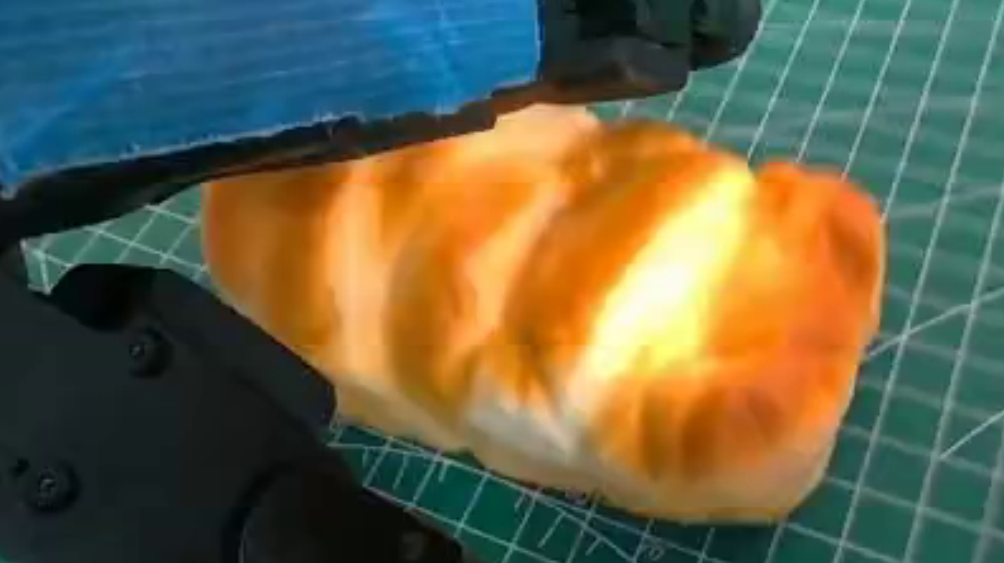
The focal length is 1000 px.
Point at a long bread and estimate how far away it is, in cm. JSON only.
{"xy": [559, 305], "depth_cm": 14.0}
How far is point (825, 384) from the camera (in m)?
0.135
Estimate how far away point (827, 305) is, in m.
0.140
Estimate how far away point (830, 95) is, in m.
0.207
